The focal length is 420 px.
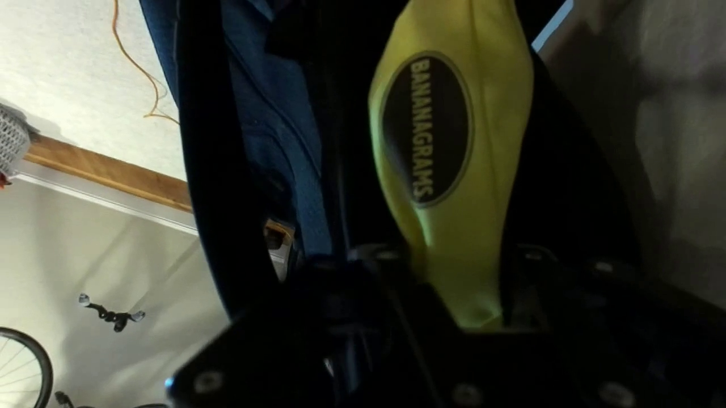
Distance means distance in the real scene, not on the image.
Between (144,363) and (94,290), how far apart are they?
0.593 meters

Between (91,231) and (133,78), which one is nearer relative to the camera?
(133,78)

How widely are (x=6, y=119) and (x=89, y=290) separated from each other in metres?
1.150

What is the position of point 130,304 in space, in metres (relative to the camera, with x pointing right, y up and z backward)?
(-1.580, -0.669, -2.806)

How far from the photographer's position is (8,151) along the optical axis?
100.50 inches

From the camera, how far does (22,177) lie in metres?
2.887

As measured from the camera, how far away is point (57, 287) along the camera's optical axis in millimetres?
2716

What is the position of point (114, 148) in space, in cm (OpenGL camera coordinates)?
(-154.6, 35.1, -257.2)

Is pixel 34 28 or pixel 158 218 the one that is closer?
pixel 34 28

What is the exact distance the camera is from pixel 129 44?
171.5cm

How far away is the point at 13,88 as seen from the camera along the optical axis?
7.185ft

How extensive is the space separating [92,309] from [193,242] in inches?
29.40

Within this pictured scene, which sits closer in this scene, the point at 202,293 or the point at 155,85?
the point at 155,85

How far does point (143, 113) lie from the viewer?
2157 millimetres

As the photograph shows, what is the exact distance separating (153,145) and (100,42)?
0.799 m

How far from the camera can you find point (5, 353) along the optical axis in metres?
2.439

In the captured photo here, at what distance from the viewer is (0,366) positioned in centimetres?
241.0
